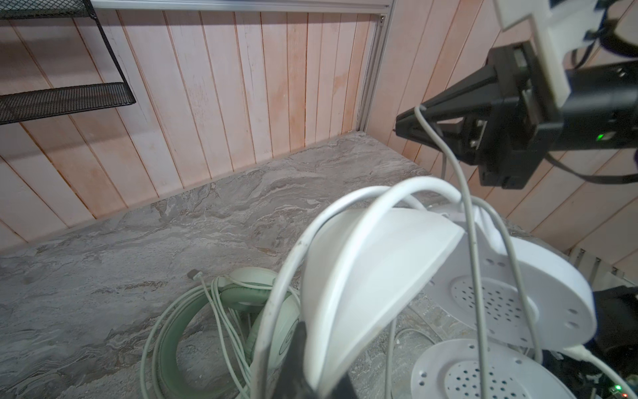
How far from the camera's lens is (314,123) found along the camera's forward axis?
0.814 m

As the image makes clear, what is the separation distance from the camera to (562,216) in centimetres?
57.2

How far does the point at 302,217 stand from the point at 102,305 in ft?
1.341

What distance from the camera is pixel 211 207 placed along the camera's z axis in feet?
1.854

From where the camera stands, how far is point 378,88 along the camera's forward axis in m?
0.843

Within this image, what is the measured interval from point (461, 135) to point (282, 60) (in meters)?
0.566

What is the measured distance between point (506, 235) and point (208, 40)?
62.4cm

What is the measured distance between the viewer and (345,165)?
73.7 cm

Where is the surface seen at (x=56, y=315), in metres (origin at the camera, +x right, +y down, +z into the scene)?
(-0.432, 0.172, 0.376)

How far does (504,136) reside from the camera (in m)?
0.180

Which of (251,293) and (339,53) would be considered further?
(339,53)

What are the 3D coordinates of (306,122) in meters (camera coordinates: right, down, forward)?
(-0.022, -0.273, 0.788)

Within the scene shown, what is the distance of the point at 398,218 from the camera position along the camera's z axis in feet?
0.308

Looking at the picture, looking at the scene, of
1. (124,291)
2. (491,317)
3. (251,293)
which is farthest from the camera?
(124,291)

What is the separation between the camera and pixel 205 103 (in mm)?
563

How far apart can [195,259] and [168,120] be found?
1.046ft

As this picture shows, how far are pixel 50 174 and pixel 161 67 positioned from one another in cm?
30.3

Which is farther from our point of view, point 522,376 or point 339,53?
point 339,53

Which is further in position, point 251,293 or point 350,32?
point 350,32

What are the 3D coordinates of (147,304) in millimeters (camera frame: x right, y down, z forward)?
(-295, 164, 398)

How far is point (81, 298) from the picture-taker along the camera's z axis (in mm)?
398

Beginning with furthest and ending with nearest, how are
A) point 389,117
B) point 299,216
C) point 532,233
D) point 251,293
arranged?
point 389,117 > point 532,233 > point 299,216 > point 251,293

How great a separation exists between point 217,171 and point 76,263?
0.360 metres
